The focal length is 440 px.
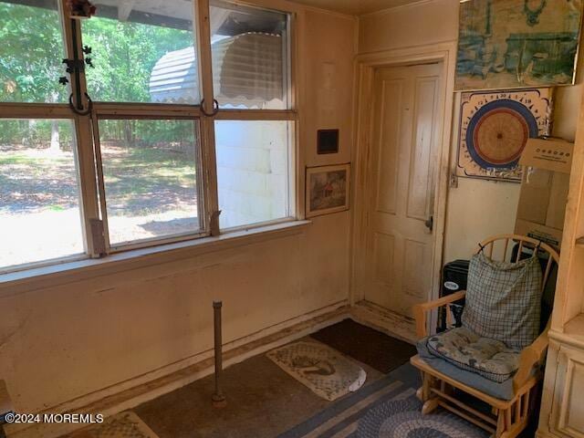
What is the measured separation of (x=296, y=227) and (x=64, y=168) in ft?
4.91

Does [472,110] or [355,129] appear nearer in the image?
[472,110]

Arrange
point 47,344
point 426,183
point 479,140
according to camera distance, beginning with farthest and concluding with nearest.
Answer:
1. point 426,183
2. point 479,140
3. point 47,344

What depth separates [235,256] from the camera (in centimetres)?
284

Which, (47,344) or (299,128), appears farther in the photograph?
(299,128)

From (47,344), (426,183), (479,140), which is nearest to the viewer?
(47,344)

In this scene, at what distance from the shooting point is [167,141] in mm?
2500

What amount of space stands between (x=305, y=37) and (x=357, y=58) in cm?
51

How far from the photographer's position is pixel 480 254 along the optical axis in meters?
2.45

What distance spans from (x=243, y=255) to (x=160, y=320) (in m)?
0.65

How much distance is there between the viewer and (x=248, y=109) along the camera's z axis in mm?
2812

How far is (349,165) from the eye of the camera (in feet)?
11.2

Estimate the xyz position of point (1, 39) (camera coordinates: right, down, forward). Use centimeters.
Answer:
(-128, -79, 195)

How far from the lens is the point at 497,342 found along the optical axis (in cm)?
227

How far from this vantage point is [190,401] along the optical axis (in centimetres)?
250

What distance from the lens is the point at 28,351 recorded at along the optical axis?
2.14m

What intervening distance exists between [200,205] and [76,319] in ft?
3.00

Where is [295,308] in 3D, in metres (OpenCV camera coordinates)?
(0.02, 0.67, 3.28)

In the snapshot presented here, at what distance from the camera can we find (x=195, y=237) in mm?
2676

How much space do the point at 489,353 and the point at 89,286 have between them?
203 cm

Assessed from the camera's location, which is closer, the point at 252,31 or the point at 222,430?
the point at 222,430

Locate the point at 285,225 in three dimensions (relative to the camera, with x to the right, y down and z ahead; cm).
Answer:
(-5, 5, 305)

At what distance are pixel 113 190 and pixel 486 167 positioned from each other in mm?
2149
